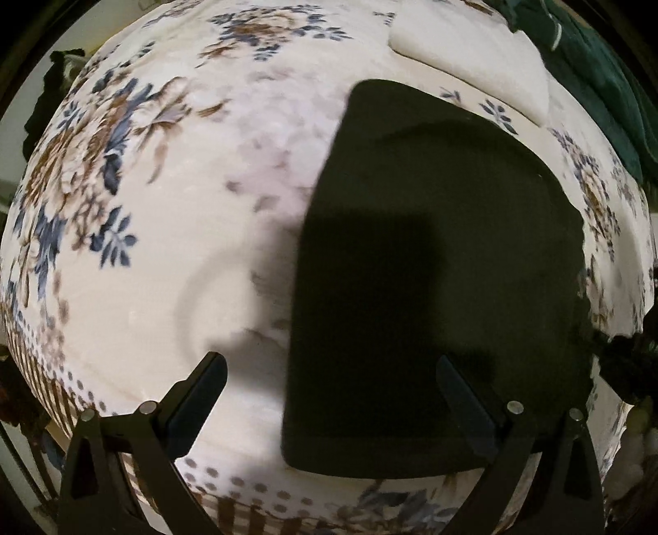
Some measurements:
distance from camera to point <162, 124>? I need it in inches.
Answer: It's roughly 6.8 inches from the lens.
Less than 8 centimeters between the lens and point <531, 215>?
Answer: No.
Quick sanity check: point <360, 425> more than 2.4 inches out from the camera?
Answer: Yes.
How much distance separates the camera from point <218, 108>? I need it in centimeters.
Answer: 17.6 centimeters from the camera.
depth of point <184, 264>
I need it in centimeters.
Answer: That's 15.7 centimeters.
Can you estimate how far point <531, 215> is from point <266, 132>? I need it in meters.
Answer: My estimate is 0.247 meters.
